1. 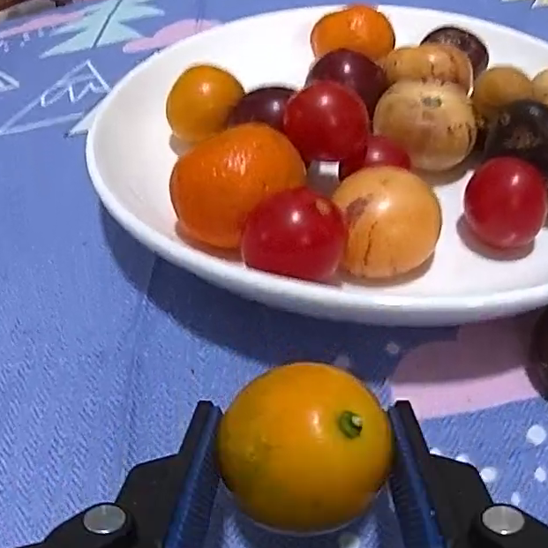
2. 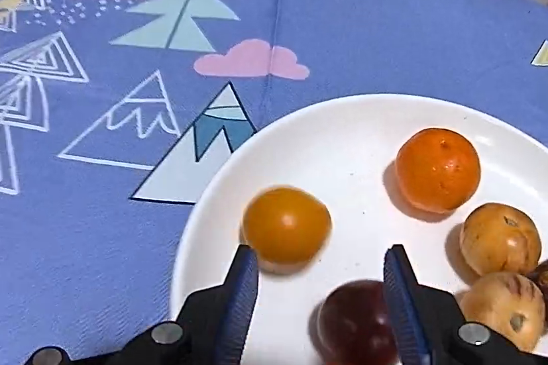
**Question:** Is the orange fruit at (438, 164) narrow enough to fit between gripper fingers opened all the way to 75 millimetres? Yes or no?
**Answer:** Yes

